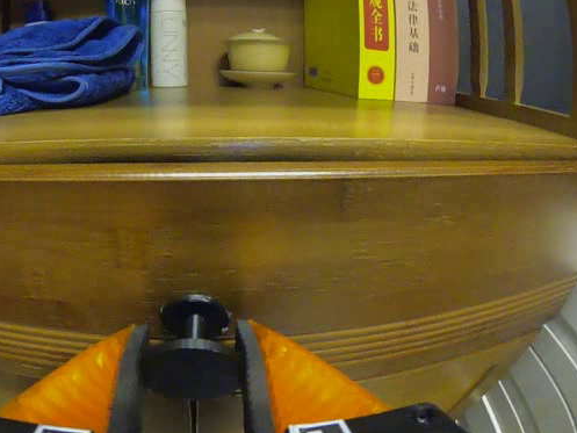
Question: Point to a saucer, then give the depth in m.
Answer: [257, 78], 0.398 m

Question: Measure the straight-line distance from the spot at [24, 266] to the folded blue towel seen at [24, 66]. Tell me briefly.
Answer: roughly 0.161 m

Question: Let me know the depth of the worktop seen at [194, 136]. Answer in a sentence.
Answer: It's 0.138 m away.

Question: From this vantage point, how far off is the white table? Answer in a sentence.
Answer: There isn't a white table in this view.

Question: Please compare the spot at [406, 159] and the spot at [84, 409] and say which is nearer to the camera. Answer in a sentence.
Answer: The spot at [84, 409] is nearer.

